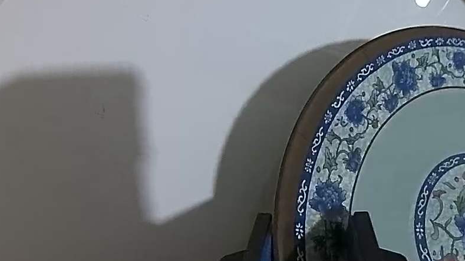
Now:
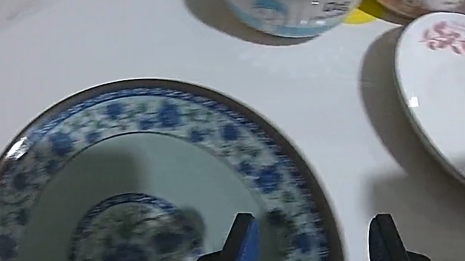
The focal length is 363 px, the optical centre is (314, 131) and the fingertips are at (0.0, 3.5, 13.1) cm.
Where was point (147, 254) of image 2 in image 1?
out of view
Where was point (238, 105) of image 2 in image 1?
out of view
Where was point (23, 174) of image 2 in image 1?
[360, 102]
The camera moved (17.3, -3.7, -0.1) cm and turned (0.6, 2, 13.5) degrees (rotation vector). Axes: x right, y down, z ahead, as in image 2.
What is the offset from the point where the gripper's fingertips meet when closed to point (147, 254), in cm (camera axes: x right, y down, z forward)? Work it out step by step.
Same point in image 1: out of view, so can't triangulate
Estimated depth ≈ 16.0 cm
Right of the camera ≈ -8.4 cm
Down from the camera ≈ 6.1 cm
Offset = (right, down, depth) - fingertips = (-8.4, 6.1, 16.0) - (0.0, 3.5, 13.1) = (-8.4, 2.6, 2.9) cm
Between the fingers? no
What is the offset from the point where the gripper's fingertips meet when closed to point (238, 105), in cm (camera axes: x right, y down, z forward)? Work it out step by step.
Same point in image 1: out of view, so can't triangulate
Estimated depth ≈ 19.2 cm
Right of the camera = (x - centre x) * depth / focal length = (238 - 314) * 19.2 / 363 = -4.0 cm
Down from the camera = (y - centre y) * depth / focal length = (105 - 131) * 19.2 / 363 = -1.4 cm
Offset = (right, down, depth) - fingertips = (-4.0, -1.4, 19.2) - (0.0, 3.5, 13.1) = (-4.0, -4.9, 6.1) cm
Between the fingers? no
